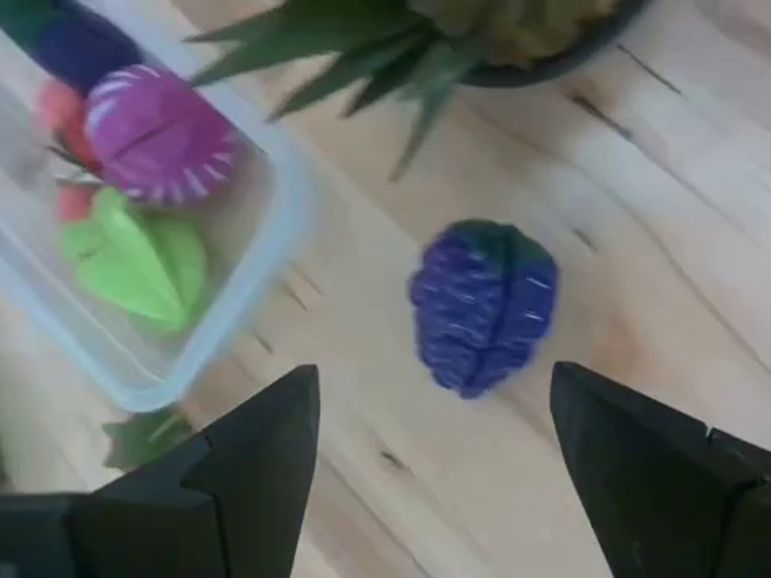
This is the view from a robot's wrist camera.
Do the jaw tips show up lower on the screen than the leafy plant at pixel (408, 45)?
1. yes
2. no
1
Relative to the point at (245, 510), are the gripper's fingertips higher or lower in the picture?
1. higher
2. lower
1
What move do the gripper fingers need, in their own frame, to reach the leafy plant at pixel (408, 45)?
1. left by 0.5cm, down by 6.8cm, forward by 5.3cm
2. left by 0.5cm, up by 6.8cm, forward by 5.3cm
2
